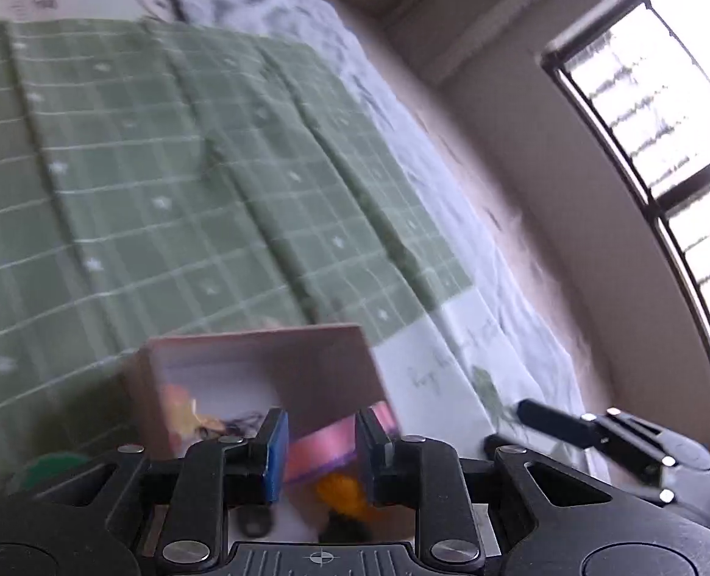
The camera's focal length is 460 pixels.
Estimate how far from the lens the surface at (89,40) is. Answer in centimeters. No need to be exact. 43 centimeters
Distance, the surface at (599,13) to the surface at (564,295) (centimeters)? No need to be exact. 108 centimeters
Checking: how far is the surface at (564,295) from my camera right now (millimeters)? 1354 millimeters
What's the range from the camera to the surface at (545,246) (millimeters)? 1449 millimeters
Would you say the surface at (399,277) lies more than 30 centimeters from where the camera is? Yes
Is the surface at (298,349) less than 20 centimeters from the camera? No
